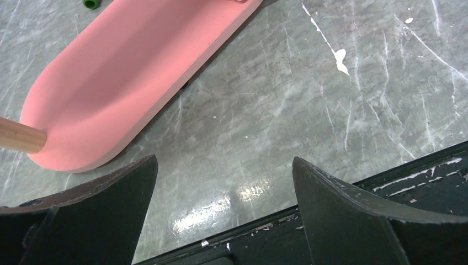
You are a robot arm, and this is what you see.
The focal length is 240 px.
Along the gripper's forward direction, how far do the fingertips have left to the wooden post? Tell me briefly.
Still 7.3 cm.
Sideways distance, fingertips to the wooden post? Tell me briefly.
Just about 22.1 cm left.
